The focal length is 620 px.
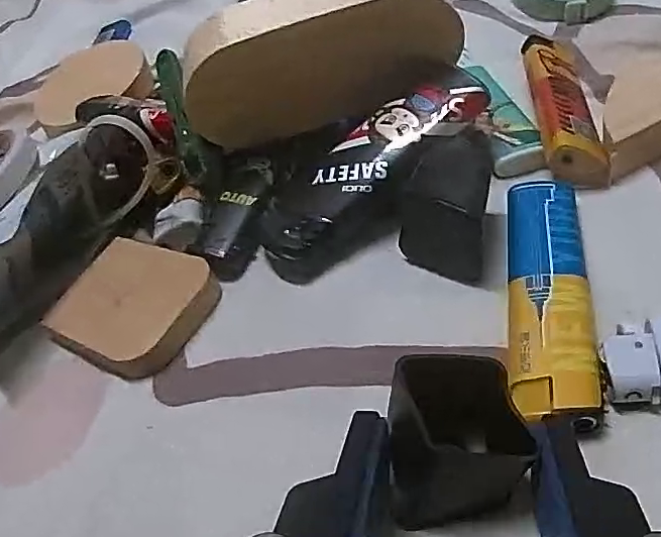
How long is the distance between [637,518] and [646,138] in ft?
0.432

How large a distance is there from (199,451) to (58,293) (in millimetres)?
94

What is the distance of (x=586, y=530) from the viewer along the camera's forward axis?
79mm

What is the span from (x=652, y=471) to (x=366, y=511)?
64mm

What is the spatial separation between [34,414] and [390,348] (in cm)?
11.1

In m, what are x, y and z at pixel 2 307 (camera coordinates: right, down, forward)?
(-0.110, 0.012, 0.186)

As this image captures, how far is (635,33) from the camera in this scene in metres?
0.232

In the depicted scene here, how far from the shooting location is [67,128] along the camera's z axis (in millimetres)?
286

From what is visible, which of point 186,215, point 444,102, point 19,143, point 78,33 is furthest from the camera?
point 78,33

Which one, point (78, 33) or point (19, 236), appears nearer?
point (19, 236)

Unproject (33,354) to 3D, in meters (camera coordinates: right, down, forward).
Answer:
(-0.101, 0.028, 0.192)

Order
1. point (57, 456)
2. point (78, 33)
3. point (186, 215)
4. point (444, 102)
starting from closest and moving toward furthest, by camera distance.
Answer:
point (57, 456) < point (444, 102) < point (186, 215) < point (78, 33)

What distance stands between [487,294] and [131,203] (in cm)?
12.4

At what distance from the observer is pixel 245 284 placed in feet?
0.611

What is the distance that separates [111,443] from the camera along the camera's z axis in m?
0.157

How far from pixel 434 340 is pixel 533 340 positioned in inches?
1.06

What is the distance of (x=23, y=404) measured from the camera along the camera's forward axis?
177 millimetres

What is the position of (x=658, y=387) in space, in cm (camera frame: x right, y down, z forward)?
(6.9, 2.6, 11.8)

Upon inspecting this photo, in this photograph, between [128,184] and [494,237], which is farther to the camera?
[128,184]

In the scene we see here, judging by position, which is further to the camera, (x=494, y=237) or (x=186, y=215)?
(x=186, y=215)

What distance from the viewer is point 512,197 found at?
0.562ft

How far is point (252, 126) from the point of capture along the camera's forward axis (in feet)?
0.645

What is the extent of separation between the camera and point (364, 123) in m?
0.189
